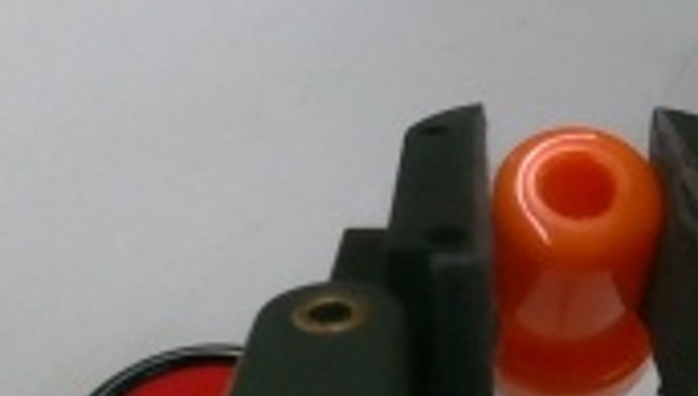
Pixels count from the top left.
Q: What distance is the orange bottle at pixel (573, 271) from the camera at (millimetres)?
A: 93
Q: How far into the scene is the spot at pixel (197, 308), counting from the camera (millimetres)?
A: 257
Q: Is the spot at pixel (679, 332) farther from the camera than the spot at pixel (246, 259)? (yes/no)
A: no
